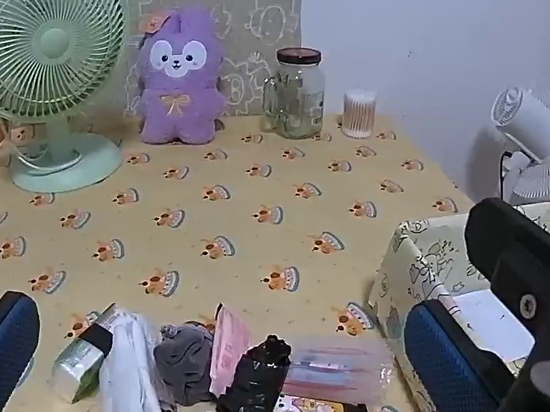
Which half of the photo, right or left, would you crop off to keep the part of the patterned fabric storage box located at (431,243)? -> left
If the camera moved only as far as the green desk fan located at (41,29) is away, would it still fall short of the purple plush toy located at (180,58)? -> yes
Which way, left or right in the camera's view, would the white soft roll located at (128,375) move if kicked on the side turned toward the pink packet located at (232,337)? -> left
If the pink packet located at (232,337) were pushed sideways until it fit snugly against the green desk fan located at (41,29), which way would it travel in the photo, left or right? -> left
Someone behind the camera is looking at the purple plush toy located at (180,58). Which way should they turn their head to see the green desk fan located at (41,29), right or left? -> left
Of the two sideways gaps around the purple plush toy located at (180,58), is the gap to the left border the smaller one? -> yes
